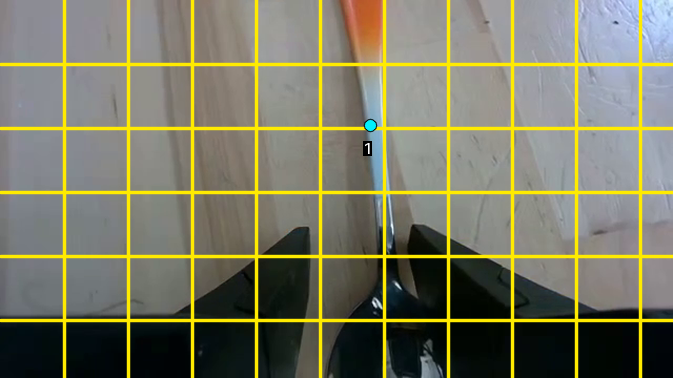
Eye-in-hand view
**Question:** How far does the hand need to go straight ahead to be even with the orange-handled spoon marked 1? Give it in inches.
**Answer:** ~0.7 inches

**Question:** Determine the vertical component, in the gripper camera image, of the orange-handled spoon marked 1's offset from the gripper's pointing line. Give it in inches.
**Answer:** 1.4 inches up

